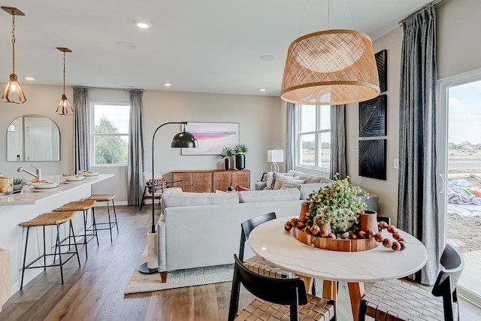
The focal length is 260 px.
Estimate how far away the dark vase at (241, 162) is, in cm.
652.3
